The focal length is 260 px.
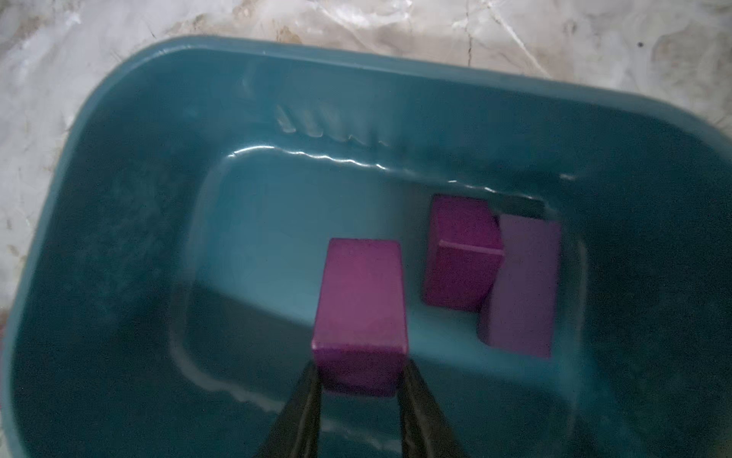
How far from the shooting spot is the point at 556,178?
4.83 inches

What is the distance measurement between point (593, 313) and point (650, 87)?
124mm

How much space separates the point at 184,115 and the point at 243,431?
0.15 metres

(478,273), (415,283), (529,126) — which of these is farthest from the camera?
(415,283)

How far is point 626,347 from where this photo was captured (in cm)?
10.9

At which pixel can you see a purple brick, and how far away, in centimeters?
[360,313], 8.6 centimeters

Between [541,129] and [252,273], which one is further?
[252,273]

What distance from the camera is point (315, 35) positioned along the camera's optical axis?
0.17 metres

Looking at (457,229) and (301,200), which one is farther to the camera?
(301,200)

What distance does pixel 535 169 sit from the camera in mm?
122

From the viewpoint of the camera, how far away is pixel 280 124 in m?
0.14

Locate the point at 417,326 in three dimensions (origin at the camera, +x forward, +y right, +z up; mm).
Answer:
(139, 31, -50)

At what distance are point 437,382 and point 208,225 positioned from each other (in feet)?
0.51

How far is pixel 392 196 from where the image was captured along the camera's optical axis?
0.15 m

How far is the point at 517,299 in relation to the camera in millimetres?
120

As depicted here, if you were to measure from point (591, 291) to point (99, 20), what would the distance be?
361 mm

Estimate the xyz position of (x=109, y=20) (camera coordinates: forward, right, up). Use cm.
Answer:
(19.0, -18.7, 14.4)

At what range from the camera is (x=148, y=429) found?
0.11 meters

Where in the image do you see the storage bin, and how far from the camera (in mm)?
(119,198), 118 mm
